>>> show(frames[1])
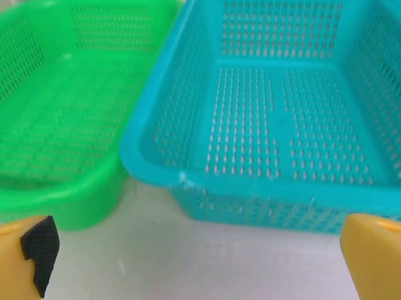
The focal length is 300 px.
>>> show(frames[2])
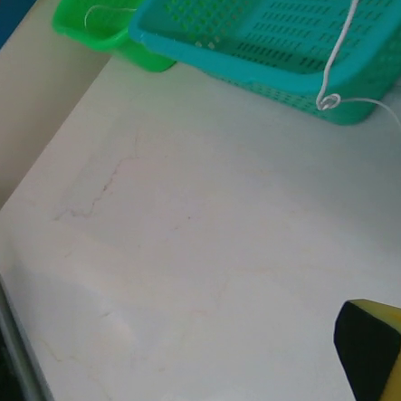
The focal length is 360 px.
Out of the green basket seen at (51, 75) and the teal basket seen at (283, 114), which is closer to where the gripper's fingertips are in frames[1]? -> The teal basket
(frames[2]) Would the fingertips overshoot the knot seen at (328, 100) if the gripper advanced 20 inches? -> Yes
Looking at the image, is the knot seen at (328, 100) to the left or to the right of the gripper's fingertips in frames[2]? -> Right
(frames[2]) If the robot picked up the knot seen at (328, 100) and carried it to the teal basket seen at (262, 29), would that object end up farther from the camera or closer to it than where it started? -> Farther
